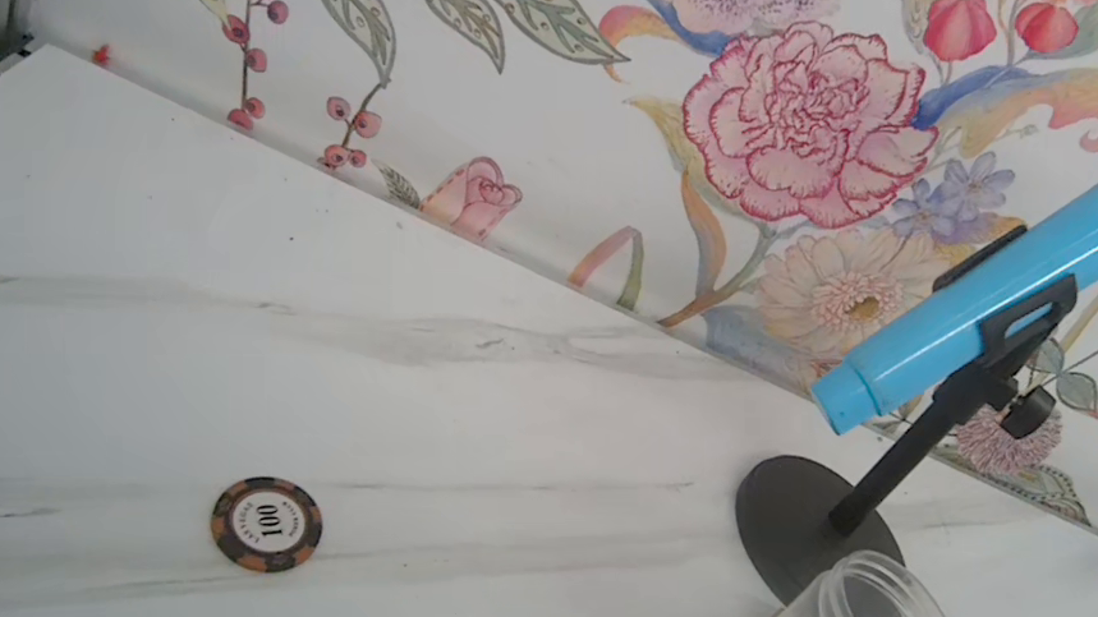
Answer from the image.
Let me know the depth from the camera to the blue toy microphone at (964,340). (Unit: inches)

14.5

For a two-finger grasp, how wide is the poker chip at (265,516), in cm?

4.1

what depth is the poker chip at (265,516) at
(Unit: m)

0.336

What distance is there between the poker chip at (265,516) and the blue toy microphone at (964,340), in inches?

11.6

